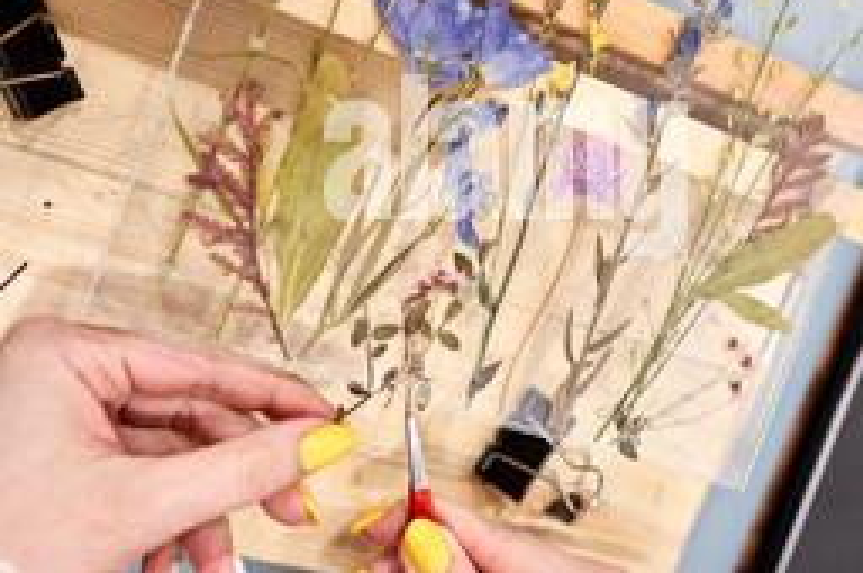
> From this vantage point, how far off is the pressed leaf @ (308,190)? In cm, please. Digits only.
72.4
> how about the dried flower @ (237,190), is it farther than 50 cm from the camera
Yes
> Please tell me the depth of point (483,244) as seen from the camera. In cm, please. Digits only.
75.1
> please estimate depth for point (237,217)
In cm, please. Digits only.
72.5
